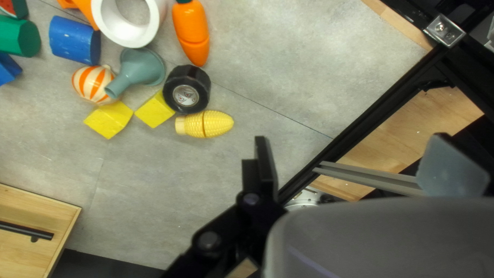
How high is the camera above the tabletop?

roughly 0.311 m

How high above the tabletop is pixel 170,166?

roughly 0.000 m

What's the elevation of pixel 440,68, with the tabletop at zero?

roughly 0.027 m

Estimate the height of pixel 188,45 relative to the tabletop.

roughly 0.031 m

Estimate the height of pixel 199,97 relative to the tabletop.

roughly 0.030 m

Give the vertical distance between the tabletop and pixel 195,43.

roughly 0.031 m

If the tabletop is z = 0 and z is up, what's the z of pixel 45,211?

roughly 0.032 m

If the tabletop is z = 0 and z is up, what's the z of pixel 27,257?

roughly 0.111 m

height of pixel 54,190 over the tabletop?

roughly 0.000 m

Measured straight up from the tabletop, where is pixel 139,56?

roughly 0.017 m

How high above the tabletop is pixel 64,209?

roughly 0.018 m

